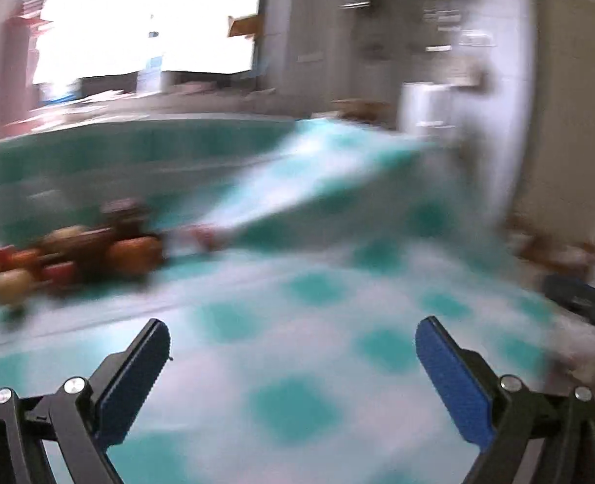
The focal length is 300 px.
Judging by depth only, is the teal-and-white checked cloth @ (295, 356) nearer to the viewer than the spot at pixel (235, 218)? Write 1 for yes and 0 for no. 1
Is the spot at pixel (342, 452) farther from the camera than the spot at pixel (371, 231), or is it the other way around? the spot at pixel (371, 231)
Who's closer to the camera, the spot at pixel (263, 173) or the spot at pixel (355, 410)? the spot at pixel (355, 410)
What's the 3D distance the teal-and-white checked cloth @ (295, 356) to the spot at pixel (273, 328)? approximately 4.0 cm
